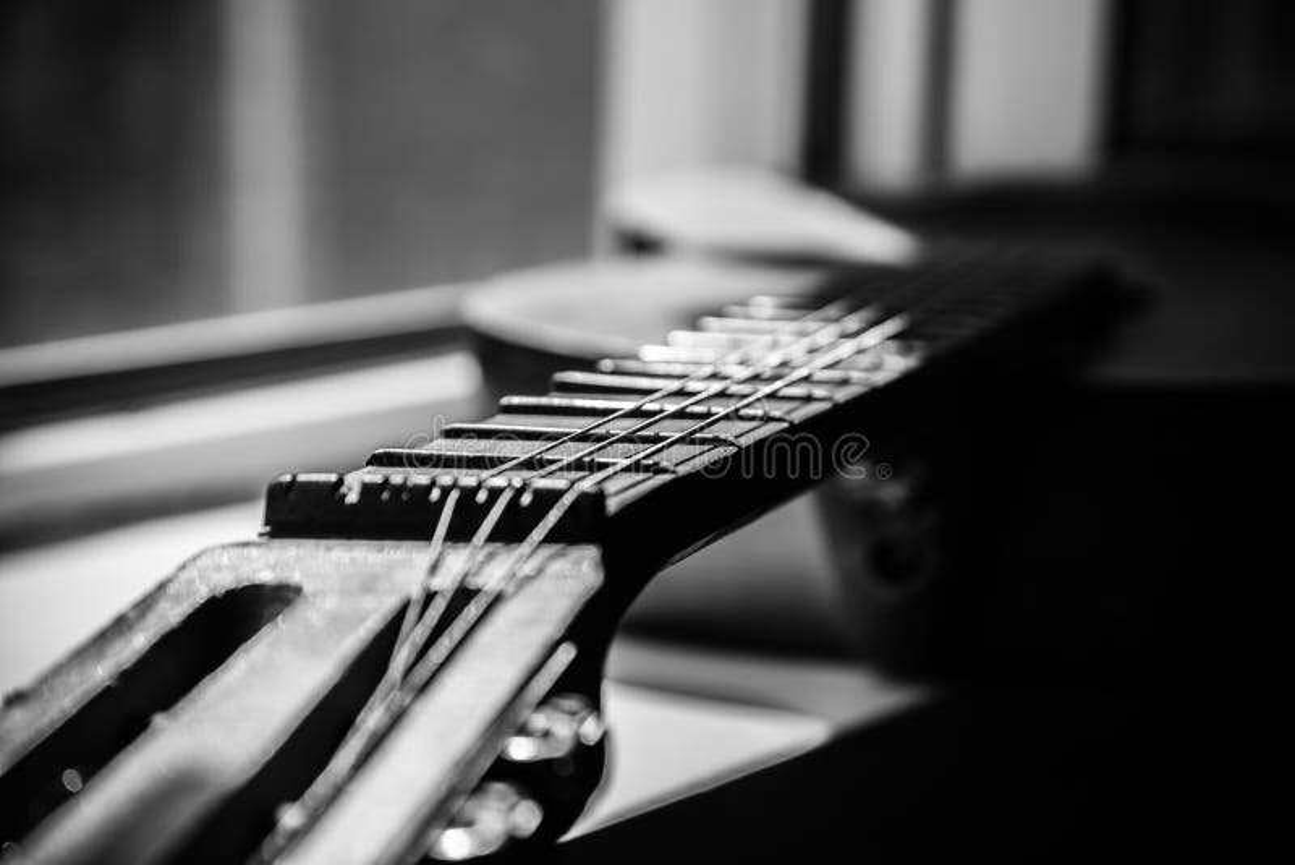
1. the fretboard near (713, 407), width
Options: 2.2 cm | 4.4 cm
4.4 cm
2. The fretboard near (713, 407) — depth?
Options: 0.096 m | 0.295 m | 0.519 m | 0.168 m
0.519 m
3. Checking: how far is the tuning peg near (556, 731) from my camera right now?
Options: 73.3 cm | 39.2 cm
39.2 cm
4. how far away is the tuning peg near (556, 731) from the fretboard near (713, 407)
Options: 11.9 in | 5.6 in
5.6 in
